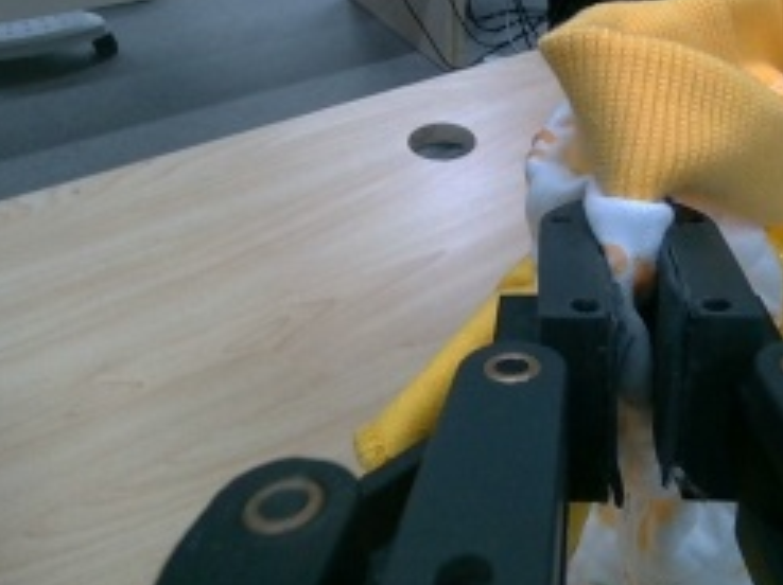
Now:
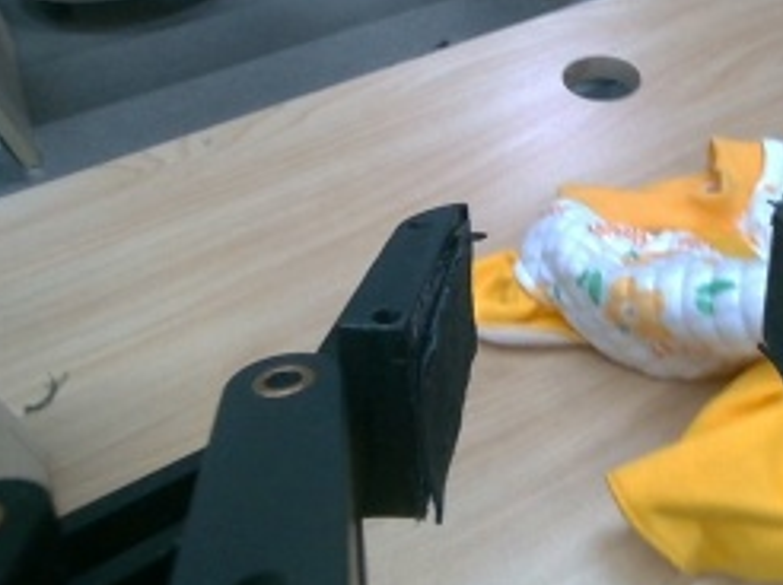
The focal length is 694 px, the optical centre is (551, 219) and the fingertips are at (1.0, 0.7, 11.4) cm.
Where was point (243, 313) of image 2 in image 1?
[96, 336]
